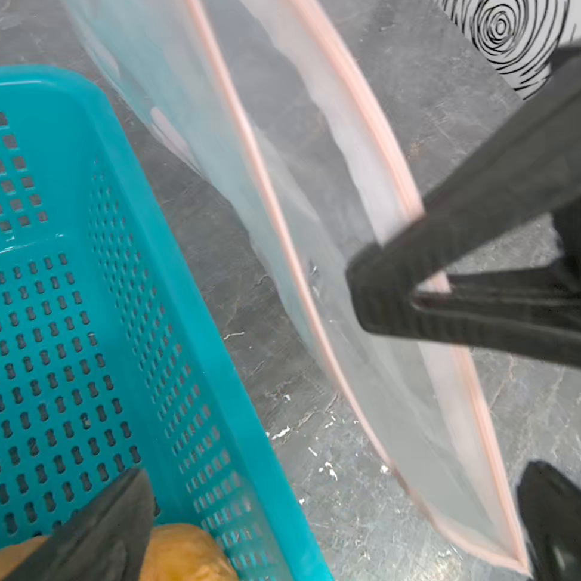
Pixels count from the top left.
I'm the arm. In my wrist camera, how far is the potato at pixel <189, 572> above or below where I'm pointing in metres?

Down: 0.11m

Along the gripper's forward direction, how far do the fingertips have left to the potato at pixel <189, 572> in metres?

0.04m

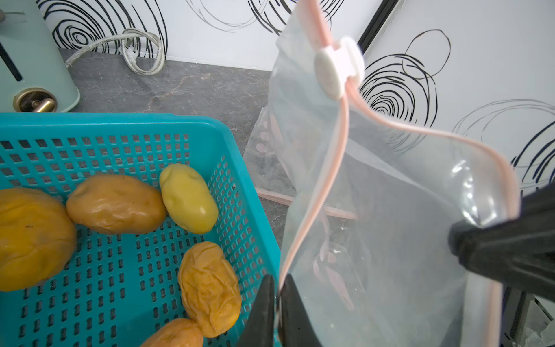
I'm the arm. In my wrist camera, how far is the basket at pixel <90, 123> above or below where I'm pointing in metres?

Up: 0.04m

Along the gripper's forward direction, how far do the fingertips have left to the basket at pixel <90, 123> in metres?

0.13m

